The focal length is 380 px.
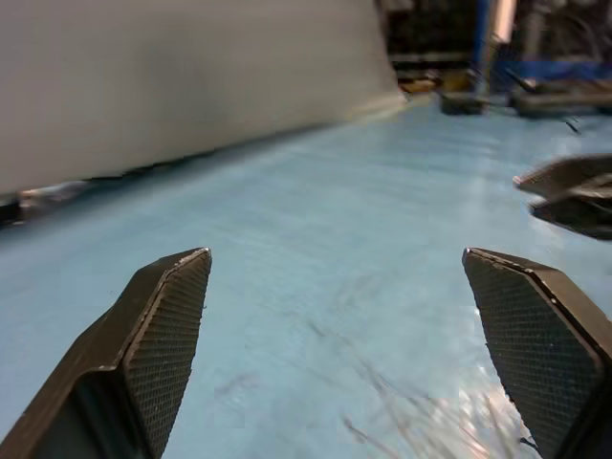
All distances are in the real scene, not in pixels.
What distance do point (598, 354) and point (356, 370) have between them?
0.157 m

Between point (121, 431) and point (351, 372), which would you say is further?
point (351, 372)

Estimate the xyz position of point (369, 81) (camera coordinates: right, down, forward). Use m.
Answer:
(0.152, -0.357, 0.881)

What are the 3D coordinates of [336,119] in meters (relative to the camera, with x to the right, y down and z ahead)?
(0.067, -0.245, 0.807)

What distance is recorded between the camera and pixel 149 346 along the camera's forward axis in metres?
0.067

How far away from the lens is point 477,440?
16.4cm

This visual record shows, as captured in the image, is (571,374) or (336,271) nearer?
(571,374)

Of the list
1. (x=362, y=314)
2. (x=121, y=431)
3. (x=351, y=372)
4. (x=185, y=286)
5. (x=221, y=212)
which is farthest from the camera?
(x=221, y=212)

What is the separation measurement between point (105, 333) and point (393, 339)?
192 millimetres

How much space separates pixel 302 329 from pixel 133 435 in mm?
179

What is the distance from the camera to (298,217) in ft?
1.358

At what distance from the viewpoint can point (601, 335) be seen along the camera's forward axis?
63 millimetres

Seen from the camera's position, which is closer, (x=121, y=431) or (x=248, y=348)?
(x=121, y=431)

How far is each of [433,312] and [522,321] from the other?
0.183 m

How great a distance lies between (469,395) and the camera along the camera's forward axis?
18.7 centimetres

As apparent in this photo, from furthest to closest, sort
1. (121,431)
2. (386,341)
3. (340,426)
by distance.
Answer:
(386,341)
(340,426)
(121,431)

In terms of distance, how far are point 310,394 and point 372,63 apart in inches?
33.14

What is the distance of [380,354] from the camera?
0.217 metres

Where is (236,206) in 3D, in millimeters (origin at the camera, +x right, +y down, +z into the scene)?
(-82, -32, 452)

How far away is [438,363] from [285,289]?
0.120m

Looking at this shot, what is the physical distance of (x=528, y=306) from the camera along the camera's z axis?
3.02 inches

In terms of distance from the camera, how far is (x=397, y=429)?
171 millimetres

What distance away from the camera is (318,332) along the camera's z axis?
0.774ft
